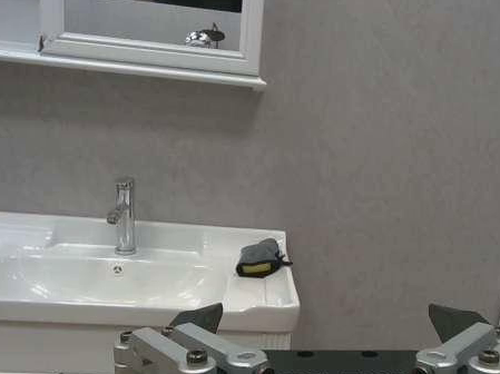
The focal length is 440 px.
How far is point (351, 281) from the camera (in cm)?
115.4
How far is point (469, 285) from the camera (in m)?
1.191
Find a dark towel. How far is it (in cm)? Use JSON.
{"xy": [257, 259], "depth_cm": 93.9}
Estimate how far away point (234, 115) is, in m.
1.046
